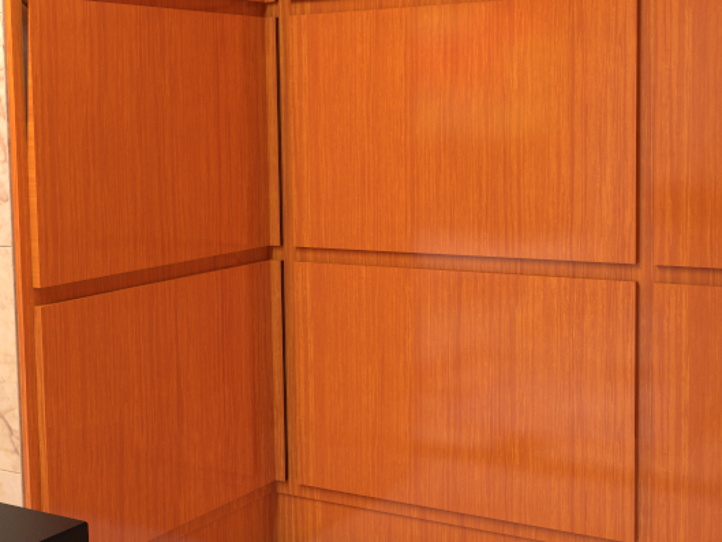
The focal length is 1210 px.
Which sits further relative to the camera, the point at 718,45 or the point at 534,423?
the point at 534,423

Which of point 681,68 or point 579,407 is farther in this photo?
point 579,407

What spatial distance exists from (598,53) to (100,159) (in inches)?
55.6

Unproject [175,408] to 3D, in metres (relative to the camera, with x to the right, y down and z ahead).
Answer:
(-0.56, 0.41, 3.62)

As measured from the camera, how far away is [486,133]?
3587mm

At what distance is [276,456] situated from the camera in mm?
4111

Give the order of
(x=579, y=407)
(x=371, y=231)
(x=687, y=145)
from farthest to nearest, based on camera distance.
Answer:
(x=371, y=231)
(x=579, y=407)
(x=687, y=145)

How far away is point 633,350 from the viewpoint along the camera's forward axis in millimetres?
3451

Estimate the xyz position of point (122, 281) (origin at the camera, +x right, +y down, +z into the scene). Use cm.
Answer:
(-68, 3, 341)

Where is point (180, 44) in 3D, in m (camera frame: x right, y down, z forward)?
(-0.53, -0.67, 3.54)

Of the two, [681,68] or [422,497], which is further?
[422,497]

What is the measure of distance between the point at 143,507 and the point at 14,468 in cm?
49

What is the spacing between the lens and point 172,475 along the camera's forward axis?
143 inches

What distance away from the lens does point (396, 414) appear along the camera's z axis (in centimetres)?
386

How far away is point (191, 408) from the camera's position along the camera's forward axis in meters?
3.69

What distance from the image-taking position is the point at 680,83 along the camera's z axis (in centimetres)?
329

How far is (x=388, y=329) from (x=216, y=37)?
1059 mm

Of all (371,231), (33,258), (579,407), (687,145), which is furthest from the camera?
(371,231)

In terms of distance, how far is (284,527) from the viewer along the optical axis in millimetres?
4167

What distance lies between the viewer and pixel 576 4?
3.40 m

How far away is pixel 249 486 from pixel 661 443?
52.7 inches

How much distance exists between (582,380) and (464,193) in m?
0.64

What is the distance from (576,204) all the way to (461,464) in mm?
888
